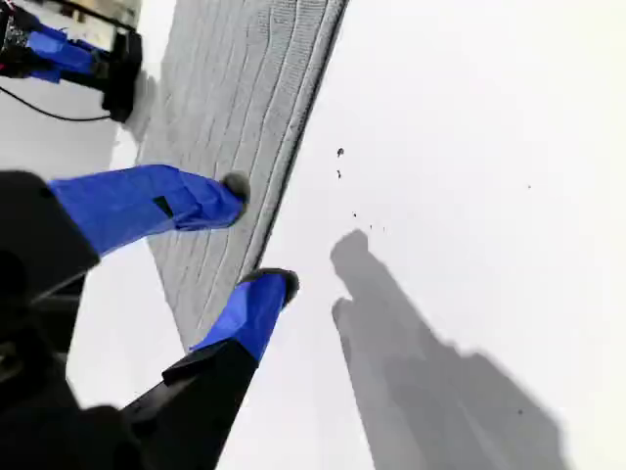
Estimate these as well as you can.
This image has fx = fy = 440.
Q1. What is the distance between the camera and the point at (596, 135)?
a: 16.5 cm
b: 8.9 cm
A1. b: 8.9 cm

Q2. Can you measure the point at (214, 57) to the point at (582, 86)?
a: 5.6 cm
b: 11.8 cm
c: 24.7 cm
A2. c: 24.7 cm

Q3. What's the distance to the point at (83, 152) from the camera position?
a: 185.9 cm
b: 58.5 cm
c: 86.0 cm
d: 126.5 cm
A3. c: 86.0 cm

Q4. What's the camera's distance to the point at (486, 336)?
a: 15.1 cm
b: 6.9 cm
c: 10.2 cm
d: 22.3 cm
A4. c: 10.2 cm

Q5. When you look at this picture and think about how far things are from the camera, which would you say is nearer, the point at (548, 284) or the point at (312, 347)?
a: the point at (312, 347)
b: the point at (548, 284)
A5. b: the point at (548, 284)

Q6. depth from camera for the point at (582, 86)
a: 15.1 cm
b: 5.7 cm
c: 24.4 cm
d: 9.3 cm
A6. d: 9.3 cm

